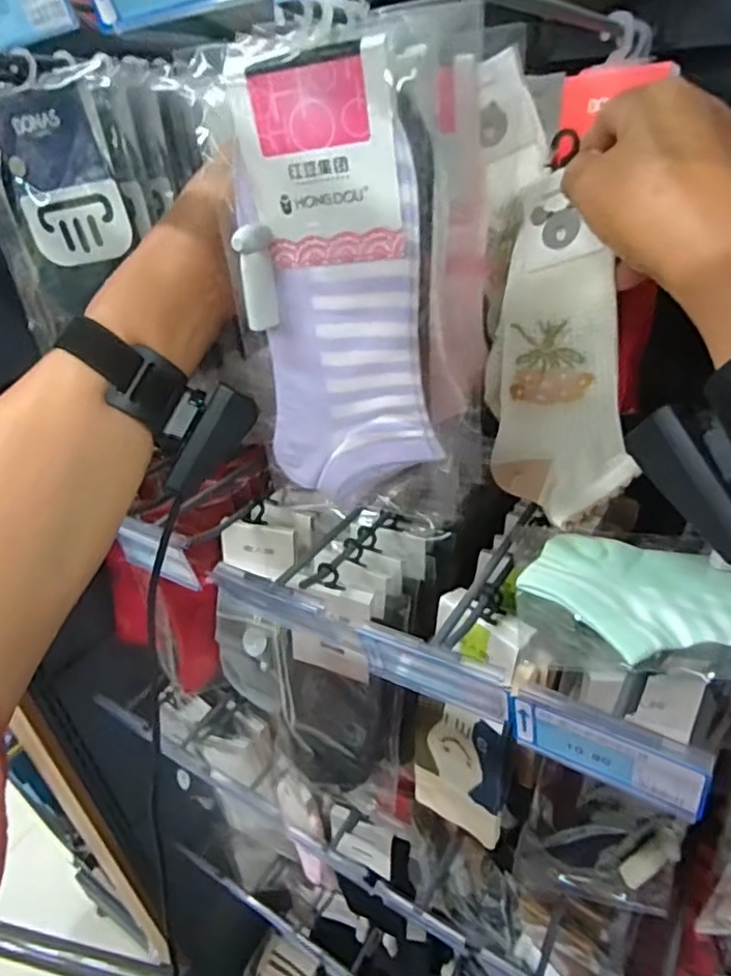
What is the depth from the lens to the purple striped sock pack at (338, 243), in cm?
31.0
